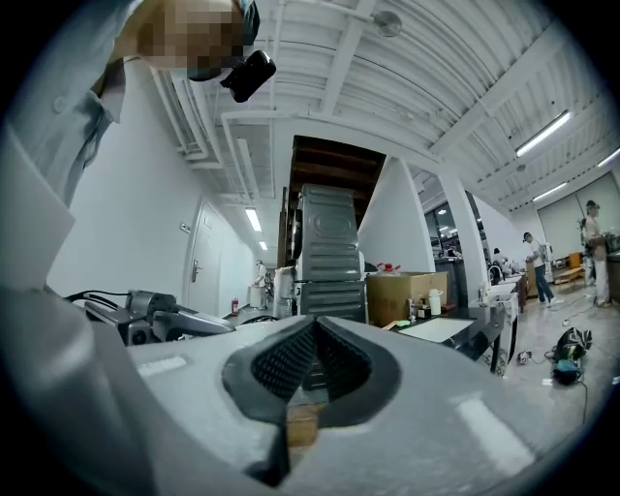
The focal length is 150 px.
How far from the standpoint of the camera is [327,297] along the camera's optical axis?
105.9 cm

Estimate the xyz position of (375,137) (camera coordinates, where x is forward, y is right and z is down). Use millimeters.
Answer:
(1416, 735, -1250)

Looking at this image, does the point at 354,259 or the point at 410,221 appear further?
the point at 410,221

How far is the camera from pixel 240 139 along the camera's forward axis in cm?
138.1

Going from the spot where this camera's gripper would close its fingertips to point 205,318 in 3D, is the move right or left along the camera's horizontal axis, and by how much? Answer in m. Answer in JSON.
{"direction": "left", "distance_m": 0.134}

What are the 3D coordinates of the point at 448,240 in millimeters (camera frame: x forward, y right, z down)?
(3809, 4460, -98)

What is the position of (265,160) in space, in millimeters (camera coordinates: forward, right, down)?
(1987, -705, -1262)

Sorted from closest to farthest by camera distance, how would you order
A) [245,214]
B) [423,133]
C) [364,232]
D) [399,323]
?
[399,323], [423,133], [364,232], [245,214]

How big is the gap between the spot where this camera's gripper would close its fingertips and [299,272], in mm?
1055

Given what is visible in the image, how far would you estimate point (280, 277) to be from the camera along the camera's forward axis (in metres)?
1.951

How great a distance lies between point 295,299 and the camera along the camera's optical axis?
1155 mm

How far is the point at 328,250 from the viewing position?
1155mm

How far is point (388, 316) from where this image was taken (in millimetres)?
1083

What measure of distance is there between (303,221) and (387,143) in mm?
1483

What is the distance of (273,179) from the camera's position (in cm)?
215.1

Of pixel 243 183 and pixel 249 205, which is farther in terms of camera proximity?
pixel 249 205

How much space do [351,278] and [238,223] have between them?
11.460 feet

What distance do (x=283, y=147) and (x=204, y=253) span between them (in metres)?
2.026

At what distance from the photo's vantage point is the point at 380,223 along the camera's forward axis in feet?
6.895

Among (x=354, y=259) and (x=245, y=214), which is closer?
(x=354, y=259)

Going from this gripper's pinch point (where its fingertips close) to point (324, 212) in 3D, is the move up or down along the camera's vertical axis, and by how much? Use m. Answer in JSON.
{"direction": "up", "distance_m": 0.319}

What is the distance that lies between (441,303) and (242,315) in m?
3.919

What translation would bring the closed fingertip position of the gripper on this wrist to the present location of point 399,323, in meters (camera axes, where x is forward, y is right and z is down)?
(0.676, 0.559, 0.451)

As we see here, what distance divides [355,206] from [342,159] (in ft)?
2.736

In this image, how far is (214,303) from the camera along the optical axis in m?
2.361

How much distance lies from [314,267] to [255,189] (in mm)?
1930

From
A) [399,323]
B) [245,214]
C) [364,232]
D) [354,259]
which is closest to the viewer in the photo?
[399,323]
